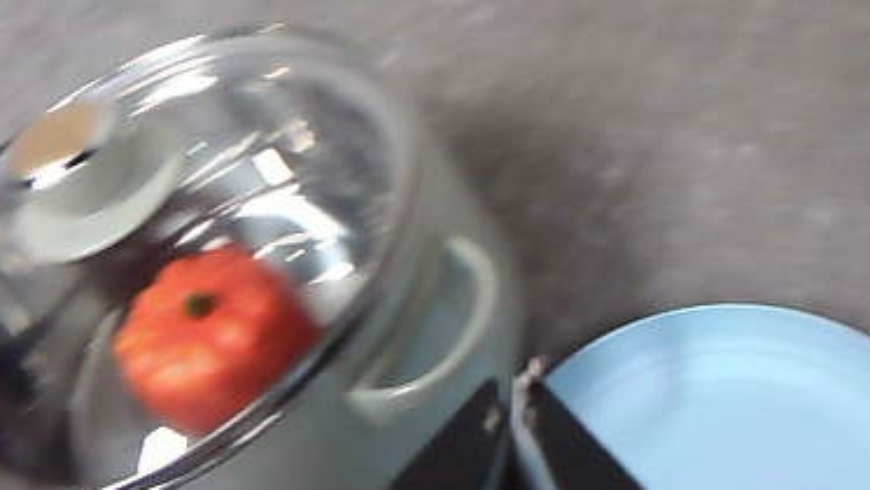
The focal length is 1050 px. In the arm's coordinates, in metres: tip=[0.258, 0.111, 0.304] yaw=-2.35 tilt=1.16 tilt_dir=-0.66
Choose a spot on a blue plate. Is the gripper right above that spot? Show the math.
Blue plate: at (787, 437)
Spot straight below the gripper: below the image
Offset right in the image ~ 0.038 m
Offset up in the image ~ 0.155 m
Image right, in the arm's axes = (cos(yaw), sin(yaw)) = (cos(-2.35), sin(-2.35)) = (-0.703, -0.711)
Image up, in the arm's axes = (-sin(yaw), cos(yaw)) = (0.711, -0.703)
Move = offset right * image right + offset up * image up = 0.038 * (-0.703, -0.711) + 0.155 * (0.711, -0.703) = (0.083, -0.136) m
Target = tip + move = (0.258, 0.111) + (0.083, -0.136) = (0.341, -0.025) m
Length of the move = sqrt(0.083**2 + (-0.136)**2) = 0.159 m
Lined up (within 0.02 m)? 0.159 >= 0.02, so no
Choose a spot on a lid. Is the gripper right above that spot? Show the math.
Lid: at (197, 222)
Spot straight below the gripper: below the image
Offset right in the image ~ -0.225 m
Offset up in the image ~ 0.284 m
Image right, in the arm's axes = (cos(yaw), sin(yaw)) = (cos(-2.35), sin(-2.35)) = (-0.703, -0.711)
Image up, in the arm's axes = (-sin(yaw), cos(yaw)) = (0.711, -0.703)
Move = offset right * image right + offset up * image up = -0.225 * (-0.703, -0.711) + 0.284 * (0.711, -0.703) = (0.360, -0.040) m
Target = tip + move = (0.258, 0.111) + (0.360, -0.040) = (0.618, 0.071) m
Length of the move = sqrt(0.360**2 + (-0.040)**2) = 0.362 m
Lined up (within 0.02 m)? 0.362 >= 0.02, so no
